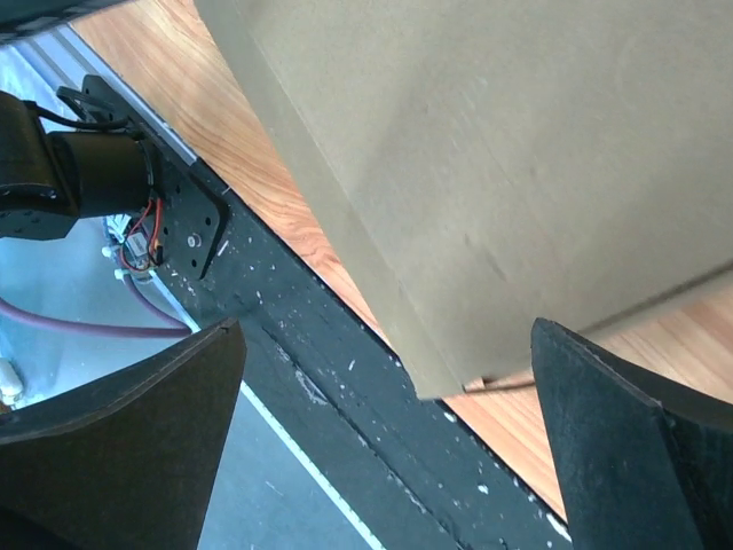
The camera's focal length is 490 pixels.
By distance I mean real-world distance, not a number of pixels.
distance between pixel (235,345) and pixel (344,434): 20.4 centimeters
depth reading for pixel (300,452): 35.9 centimeters
pixel (665,423) distance from lens: 7.4 centimeters
pixel (235,345) or pixel (260,198) farther away: pixel (260,198)
camera range to pixel (329,375): 32.8 centimeters
camera-to-pixel (344,434) distance: 32.8 centimeters
distance from camera to pixel (184,170): 36.9 centimeters
pixel (329,375) distance from pixel (260,198): 12.8 centimeters
